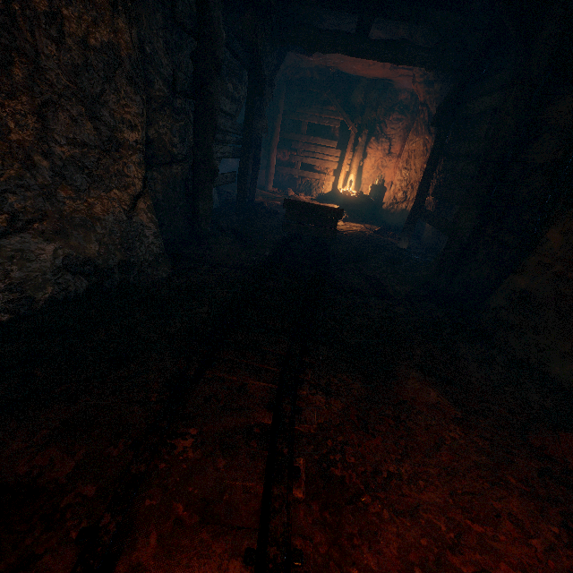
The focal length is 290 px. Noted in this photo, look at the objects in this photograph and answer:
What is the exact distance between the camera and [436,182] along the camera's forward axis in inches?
279

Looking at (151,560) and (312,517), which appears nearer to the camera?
(151,560)

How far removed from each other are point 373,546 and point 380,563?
0.22ft

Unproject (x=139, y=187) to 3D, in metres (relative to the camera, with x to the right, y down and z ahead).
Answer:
(-1.72, -1.16, 3.35)

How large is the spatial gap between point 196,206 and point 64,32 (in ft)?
7.83

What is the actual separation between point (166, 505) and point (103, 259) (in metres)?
2.57

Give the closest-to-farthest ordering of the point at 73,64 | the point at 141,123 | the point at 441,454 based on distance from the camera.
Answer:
the point at 441,454, the point at 73,64, the point at 141,123

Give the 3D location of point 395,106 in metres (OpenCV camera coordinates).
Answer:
(4.30, -7.12, 11.31)

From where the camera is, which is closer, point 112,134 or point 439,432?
point 439,432

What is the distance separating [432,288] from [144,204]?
4438 millimetres

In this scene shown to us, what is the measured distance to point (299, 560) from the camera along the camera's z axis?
1230mm

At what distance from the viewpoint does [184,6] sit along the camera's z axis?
3.43 m

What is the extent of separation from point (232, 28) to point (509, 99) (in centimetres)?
505

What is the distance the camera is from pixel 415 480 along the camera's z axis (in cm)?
176

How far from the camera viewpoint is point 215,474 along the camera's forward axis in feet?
5.07

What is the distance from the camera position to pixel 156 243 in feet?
11.7

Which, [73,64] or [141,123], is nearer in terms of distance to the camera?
[73,64]

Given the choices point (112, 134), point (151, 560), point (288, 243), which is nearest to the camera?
point (151, 560)

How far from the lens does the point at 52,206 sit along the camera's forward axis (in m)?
2.63

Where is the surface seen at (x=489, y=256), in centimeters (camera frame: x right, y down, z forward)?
(298, -44, 421)

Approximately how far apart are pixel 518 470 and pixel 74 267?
4.05 meters

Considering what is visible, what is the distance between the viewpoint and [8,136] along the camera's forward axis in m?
2.25

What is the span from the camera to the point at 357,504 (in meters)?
1.60
